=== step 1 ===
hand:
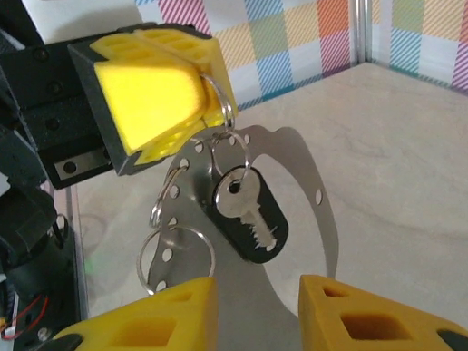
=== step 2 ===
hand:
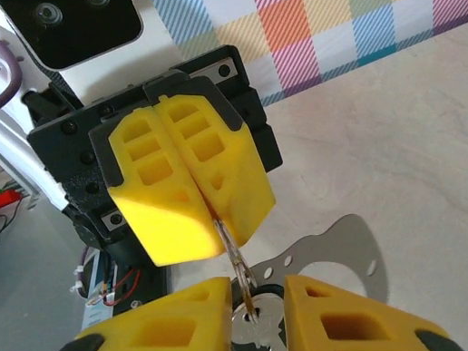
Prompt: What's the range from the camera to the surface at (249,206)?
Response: 0.112 metres.

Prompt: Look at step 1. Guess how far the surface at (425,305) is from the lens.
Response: 0.347 metres.

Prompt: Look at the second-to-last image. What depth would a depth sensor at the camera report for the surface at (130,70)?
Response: 0.118 metres.

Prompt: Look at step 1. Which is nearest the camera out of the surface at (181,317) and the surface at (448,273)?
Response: The surface at (181,317).

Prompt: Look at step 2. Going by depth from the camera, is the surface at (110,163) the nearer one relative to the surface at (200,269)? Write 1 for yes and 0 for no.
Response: 1

